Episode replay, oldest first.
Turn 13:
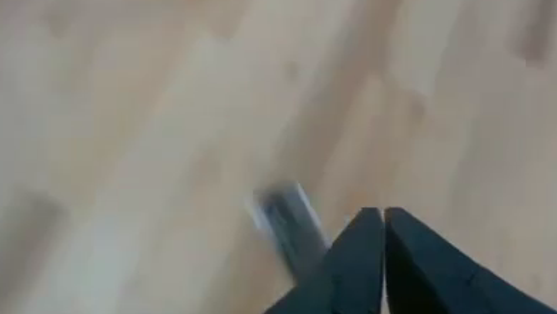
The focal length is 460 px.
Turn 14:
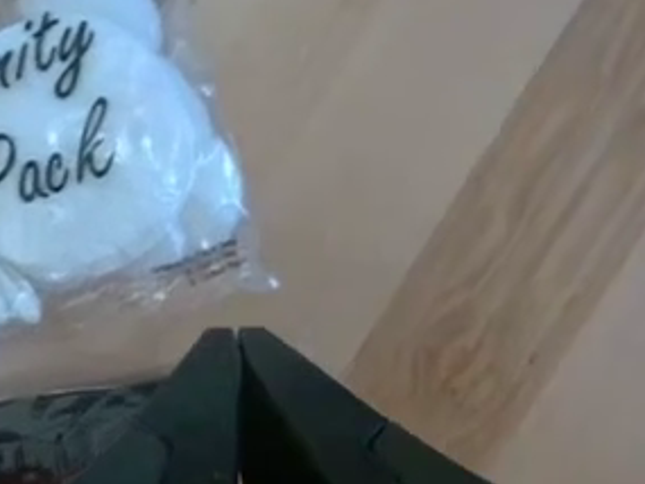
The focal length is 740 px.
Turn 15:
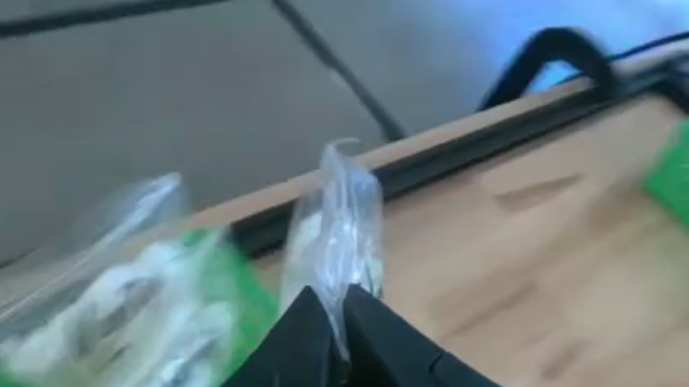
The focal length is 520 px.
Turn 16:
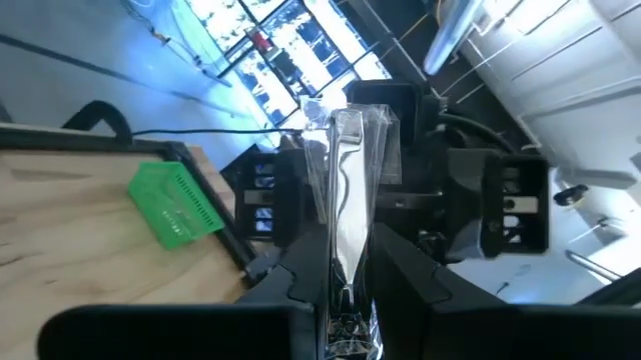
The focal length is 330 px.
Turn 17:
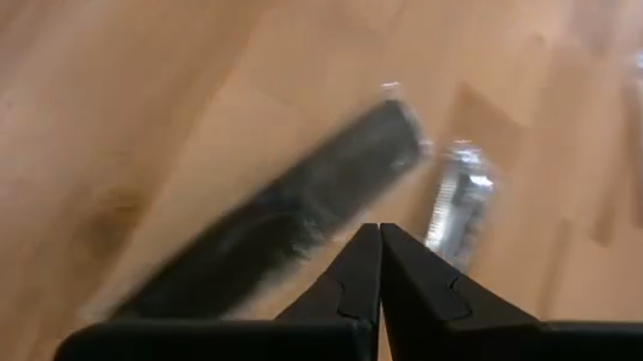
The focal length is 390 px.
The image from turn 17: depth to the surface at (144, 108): 12.3 cm
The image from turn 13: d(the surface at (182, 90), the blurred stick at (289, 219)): 11.4 cm
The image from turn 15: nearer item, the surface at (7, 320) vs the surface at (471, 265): the surface at (7, 320)
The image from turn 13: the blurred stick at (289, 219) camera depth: 30.4 cm
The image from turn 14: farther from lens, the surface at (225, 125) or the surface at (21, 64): the surface at (225, 125)
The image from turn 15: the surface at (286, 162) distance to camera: 146.8 cm
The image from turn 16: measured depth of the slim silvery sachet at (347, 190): 10.4 cm
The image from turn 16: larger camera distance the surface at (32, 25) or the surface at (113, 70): the surface at (113, 70)
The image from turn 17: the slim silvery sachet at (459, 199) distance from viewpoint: 17.1 cm
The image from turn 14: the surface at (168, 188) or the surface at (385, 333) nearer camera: the surface at (168, 188)
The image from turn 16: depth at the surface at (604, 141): 326.0 cm
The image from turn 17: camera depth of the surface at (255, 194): 13.6 cm
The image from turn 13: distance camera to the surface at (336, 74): 34.1 cm
